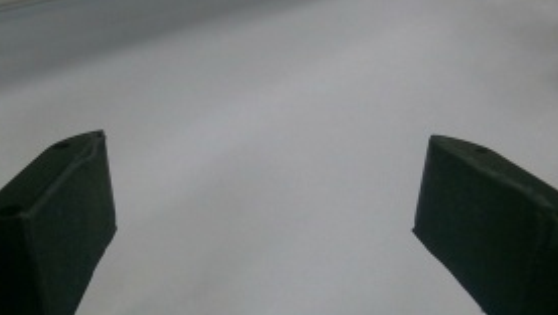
Tell me how far into the scene the spot at pixel x=498, y=87 sits, measured from the camera. As far as I can tell, the spot at pixel x=498, y=87 is 30.2 cm from the camera.
Tell me how far into the scene the spot at pixel x=407, y=89 sits, measured from the camera. As far as I can tell, the spot at pixel x=407, y=89 is 27.1 cm from the camera.
Tell me how far into the scene the spot at pixel x=148, y=156 sits, measured from the camera. As far as I can tell, the spot at pixel x=148, y=156 is 18.4 cm from the camera.
Tell me how far into the scene the spot at pixel x=265, y=83 sits, measured from the camera. As far as I can tell, the spot at pixel x=265, y=83 is 23.3 cm from the camera.
Tell me how far into the scene the spot at pixel x=330, y=124 sits, measured from the camera. As far as I can tell, the spot at pixel x=330, y=124 is 23.4 cm from the camera.
Tell me how far into the scene the spot at pixel x=61, y=265 sits, measured from the camera. As far as I can tell, the spot at pixel x=61, y=265 is 7.7 cm from the camera.
For this image, determine the depth of the spot at pixel x=221, y=65. Measured from the camera, the spot at pixel x=221, y=65 is 22.8 cm away.
Estimate how far the spot at pixel x=221, y=65 lies from the spot at pixel x=265, y=83 in the physical scene. The actual distance between the spot at pixel x=265, y=83 and the spot at pixel x=221, y=65 is close to 2.5 cm.
